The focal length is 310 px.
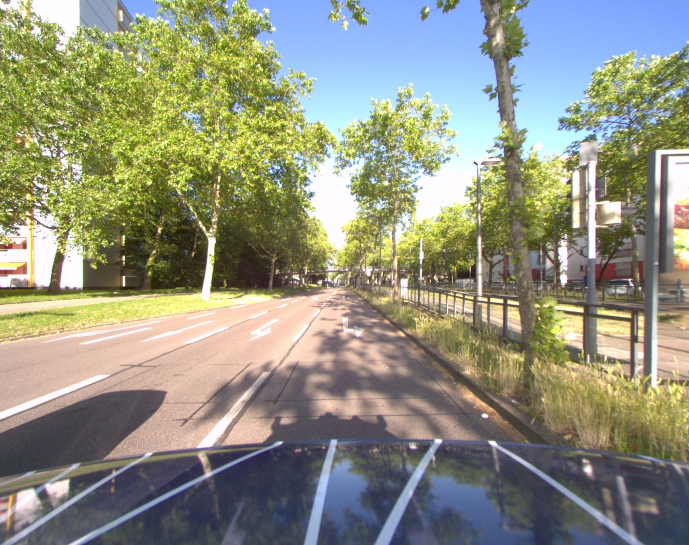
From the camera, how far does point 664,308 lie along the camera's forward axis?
3.32 meters

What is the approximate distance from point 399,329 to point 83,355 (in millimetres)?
8597

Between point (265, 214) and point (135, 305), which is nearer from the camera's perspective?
point (135, 305)

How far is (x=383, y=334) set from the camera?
9574 millimetres

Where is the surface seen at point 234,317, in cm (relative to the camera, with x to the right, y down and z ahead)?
(-585, 233, 1584)

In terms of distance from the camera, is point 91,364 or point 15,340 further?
point 15,340

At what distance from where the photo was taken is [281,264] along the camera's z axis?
74.8m

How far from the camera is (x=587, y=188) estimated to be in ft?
19.2

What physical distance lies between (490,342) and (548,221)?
3.57 m

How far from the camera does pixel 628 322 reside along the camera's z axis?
371 centimetres

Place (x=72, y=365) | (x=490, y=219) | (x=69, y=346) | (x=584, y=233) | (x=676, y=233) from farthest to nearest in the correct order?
1. (x=490, y=219)
2. (x=69, y=346)
3. (x=72, y=365)
4. (x=584, y=233)
5. (x=676, y=233)

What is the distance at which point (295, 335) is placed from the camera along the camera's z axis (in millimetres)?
9827

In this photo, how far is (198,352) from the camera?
768cm

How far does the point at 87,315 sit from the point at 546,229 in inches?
652

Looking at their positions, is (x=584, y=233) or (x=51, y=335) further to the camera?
(x=51, y=335)

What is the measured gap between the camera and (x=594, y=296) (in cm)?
561

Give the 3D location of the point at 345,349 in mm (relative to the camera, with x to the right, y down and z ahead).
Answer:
(-25, 1904, 7582)

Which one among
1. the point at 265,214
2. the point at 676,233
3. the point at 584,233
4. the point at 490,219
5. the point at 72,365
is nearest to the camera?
the point at 676,233

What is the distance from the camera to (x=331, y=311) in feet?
57.7

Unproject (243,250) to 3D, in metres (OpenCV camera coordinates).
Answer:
(-16.39, -3.44, 48.76)

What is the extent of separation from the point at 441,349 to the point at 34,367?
8.85 m

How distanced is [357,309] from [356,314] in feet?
9.04

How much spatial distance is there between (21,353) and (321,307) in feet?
47.1
